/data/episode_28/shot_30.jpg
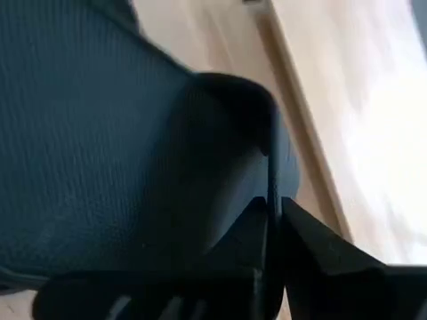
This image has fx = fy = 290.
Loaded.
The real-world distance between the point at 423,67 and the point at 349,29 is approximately 12 cm.
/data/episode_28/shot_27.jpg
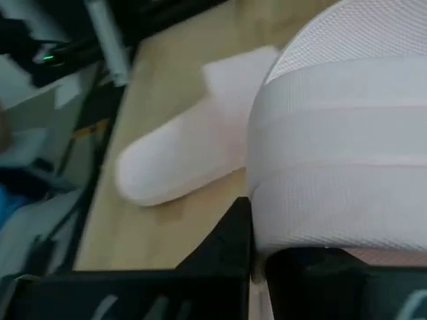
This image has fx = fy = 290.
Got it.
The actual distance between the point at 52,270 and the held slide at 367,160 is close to 33 cm.
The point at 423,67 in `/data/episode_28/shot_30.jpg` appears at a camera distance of 33 cm.
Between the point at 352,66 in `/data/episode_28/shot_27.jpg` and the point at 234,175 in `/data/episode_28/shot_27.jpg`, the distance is 19 cm.
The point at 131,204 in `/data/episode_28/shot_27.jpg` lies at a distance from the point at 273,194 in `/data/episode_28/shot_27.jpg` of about 27 cm.
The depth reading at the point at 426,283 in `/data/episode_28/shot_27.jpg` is 3 cm.
